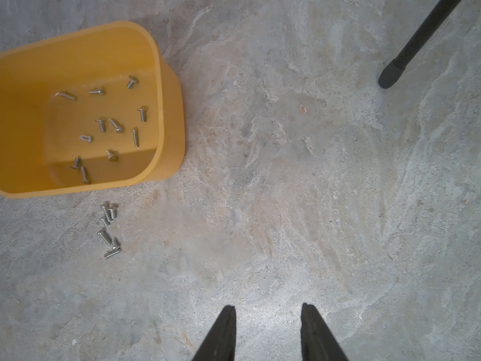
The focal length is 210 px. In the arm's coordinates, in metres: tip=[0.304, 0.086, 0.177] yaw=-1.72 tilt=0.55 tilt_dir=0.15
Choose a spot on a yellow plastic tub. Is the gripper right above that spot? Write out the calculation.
Yellow plastic tub: at (31, 124)
Spot straight below the gripper: (293, 246)
Offset right in the picture: about -0.372 m
Offset up in the picture: about 0.155 m
Picture right, in the arm's axes = (cos(yaw), sin(yaw)) = (cos(-1.72), sin(-1.72)) = (-0.149, -0.989)
Picture up, in the arm's axes = (-sin(yaw), cos(yaw)) = (0.989, -0.149)
Move = offset right * picture right + offset up * picture up = -0.372 * (-0.149, -0.989) + 0.155 * (0.989, -0.149) = (0.209, 0.345) m
New position = tip + move = (0.304, 0.086) + (0.209, 0.345) = (0.513, 0.431) m
Length of the move = sqrt(0.209^2 + 0.345^2) = 0.403 m
Lined up (within 0.02 m)? 0.403 >= 0.02, so no
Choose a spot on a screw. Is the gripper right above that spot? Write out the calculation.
Screw: at (102, 233)
Spot straight below the gripper: (293, 246)
Offset right in the picture: about -0.268 m
Offset up in the picture: about 0.010 m
Picture right, in the arm's axes = (cos(yaw), sin(yaw)) = (cos(-1.72), sin(-1.72)) = (-0.149, -0.989)
Picture up, in the arm's axes = (-sin(yaw), cos(yaw)) = (0.989, -0.149)
Move = offset right * picture right + offset up * picture up = -0.268 * (-0.149, -0.989) + 0.010 * (0.989, -0.149) = (0.050, 0.264) m
New position = tip + move = (0.304, 0.086) + (0.050, 0.264) = (0.354, 0.350) m
Length of the move = sqrt(0.050^2 + 0.264^2) = 0.269 m
Lined up (within 0.02 m)? 0.269 >= 0.02, so no
